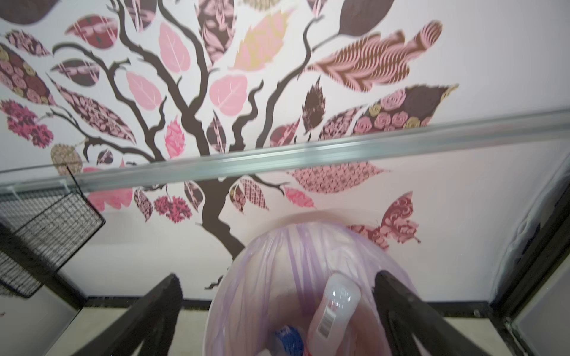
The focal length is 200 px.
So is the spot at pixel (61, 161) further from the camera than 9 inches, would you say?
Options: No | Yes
Yes
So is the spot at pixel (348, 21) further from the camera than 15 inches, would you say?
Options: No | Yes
No
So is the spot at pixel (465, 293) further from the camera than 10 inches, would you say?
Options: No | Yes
Yes
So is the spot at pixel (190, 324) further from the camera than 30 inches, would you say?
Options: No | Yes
No
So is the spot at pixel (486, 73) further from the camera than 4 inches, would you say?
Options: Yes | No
Yes
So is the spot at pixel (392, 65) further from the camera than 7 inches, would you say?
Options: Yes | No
Yes
